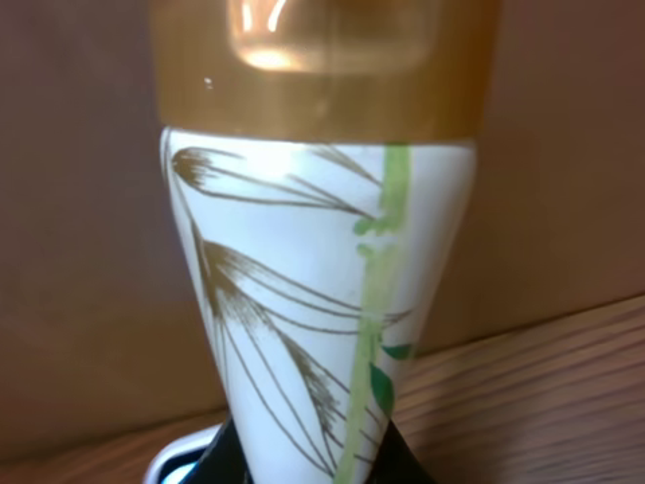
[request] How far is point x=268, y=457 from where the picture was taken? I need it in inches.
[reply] ~2.4 in
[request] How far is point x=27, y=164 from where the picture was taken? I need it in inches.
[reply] ~6.7 in
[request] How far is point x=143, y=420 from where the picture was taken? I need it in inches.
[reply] ~13.7 in
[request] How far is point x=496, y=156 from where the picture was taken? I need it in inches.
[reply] ~7.4 in
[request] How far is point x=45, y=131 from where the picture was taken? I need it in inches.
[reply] ~6.3 in
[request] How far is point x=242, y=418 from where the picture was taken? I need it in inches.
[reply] ~2.7 in
